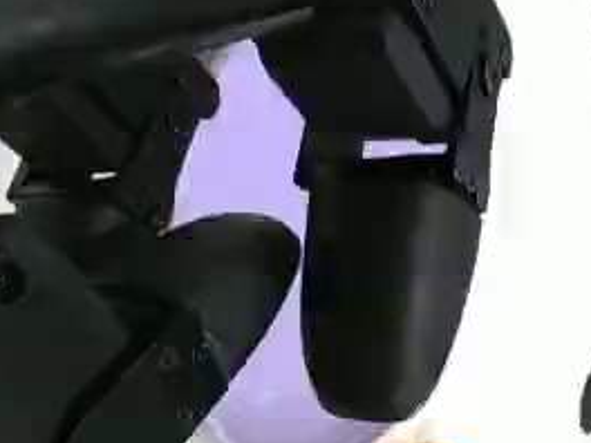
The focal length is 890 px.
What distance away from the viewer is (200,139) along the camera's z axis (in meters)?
0.310

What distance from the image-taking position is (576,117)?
1.837 feet

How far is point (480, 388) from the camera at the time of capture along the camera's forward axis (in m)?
0.504

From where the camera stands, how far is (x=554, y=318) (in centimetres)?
57.1

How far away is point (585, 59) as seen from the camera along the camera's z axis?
1.831ft

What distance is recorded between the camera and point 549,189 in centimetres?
54.3

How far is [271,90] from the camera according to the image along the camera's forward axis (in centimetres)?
33.5

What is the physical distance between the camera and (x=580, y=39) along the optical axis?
55.1 centimetres

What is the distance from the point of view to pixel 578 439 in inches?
24.96
